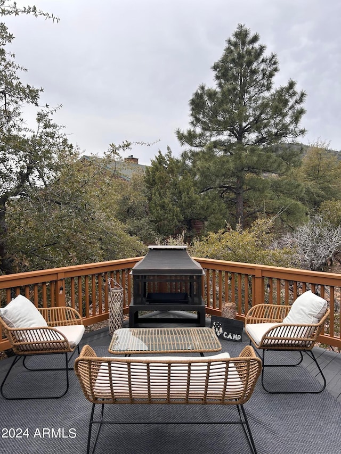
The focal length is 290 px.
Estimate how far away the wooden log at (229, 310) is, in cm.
370.7
